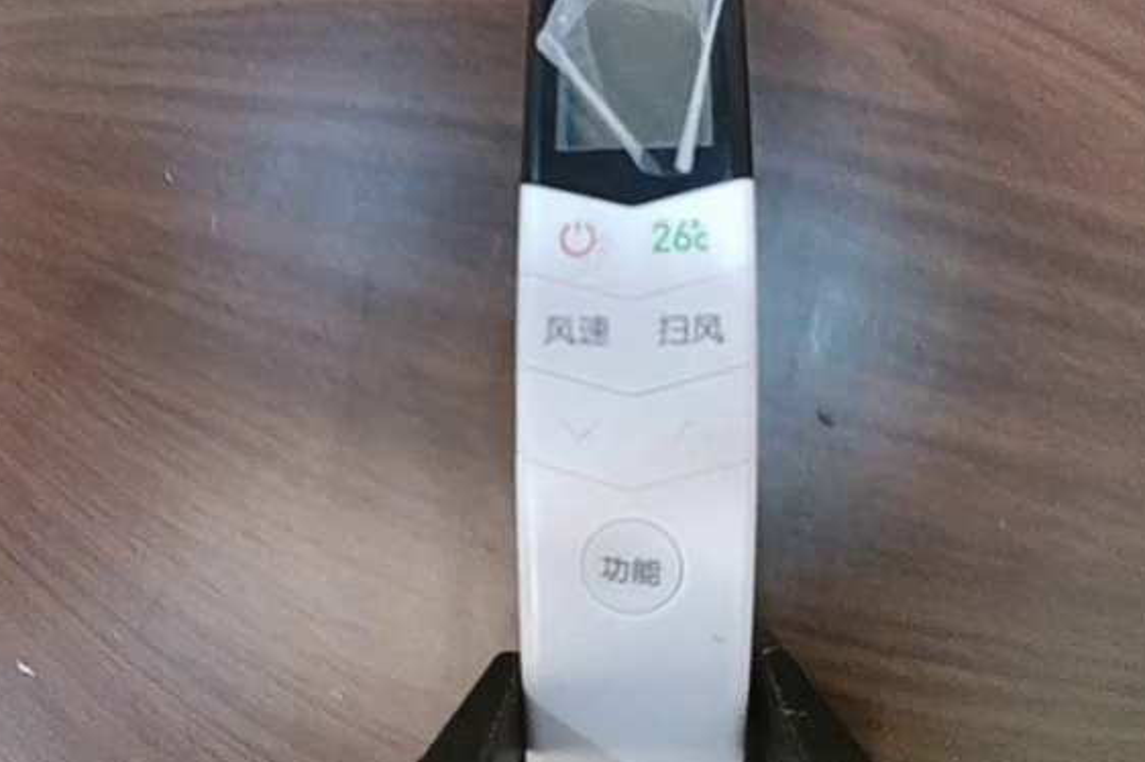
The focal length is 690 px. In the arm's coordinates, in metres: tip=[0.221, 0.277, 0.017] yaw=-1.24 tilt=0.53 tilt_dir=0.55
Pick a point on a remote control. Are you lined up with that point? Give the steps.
Remote control: pixel (634, 324)
Where the gripper would land: (640, 685)
Error right in the picture ≈ 0.003 m
Error up in the picture ≈ 0.052 m
Picture right, in the arm's axes = (cos(yaw), sin(yaw)) = (cos(-1.24), sin(-1.24)) = (0.325, -0.946)
Picture up, in the arm's axes = (-sin(yaw), cos(yaw)) = (0.946, 0.325)
Move = error right × picture right + error up × picture up = 0.003 × (0.325, -0.946) + 0.052 × (0.946, 0.325) = (0.050, 0.014) m
Goal = tip + move = (0.221, 0.277) + (0.050, 0.014) = (0.271, 0.291) m
Length of the move = √(0.050² + 0.014²) = 0.052 m
Lined up (within 0.02 m)? 0.052 ≥ 0.02, so no
